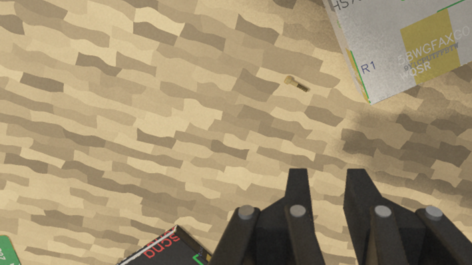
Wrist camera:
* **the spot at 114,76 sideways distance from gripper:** 12.6 centimeters to the left
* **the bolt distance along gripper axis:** 10.2 centimeters
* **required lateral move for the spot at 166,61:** left
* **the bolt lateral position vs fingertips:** 0.8 centimeters to the left
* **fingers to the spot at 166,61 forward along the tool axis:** 10.1 centimeters
